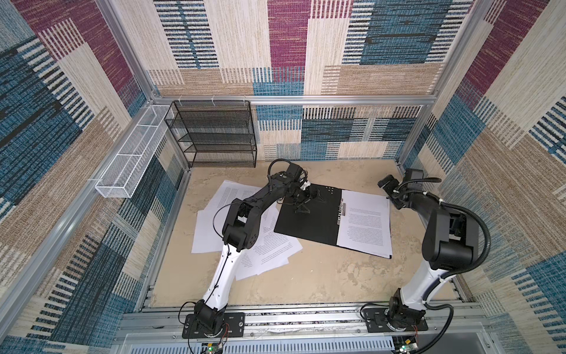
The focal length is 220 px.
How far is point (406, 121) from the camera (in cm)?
109.1
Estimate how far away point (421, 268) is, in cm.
58.2
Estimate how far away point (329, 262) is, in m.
0.884
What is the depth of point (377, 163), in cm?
122.6
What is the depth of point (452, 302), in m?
0.813
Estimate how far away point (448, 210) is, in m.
0.549
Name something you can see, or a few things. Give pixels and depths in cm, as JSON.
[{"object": "white wire mesh tray", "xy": [155, 121], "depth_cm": 91.6}, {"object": "black wire mesh file rack", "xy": [210, 133], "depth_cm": 112.1}]
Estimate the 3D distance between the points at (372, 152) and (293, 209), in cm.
59.2
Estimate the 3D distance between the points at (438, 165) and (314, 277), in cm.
71.5
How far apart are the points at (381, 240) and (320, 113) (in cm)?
62.6
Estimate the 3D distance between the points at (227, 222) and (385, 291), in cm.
62.2
